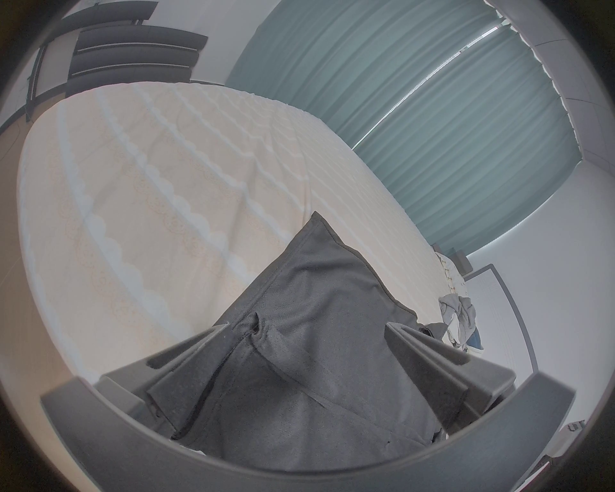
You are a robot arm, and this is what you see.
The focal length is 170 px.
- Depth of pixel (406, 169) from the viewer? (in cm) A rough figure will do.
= 130
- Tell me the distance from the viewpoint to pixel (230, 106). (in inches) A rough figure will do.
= 12
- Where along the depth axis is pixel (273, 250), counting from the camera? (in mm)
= 185
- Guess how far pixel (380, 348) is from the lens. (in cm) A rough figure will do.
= 20
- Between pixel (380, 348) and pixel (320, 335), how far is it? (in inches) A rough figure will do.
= 4
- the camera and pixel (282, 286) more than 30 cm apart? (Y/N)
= N
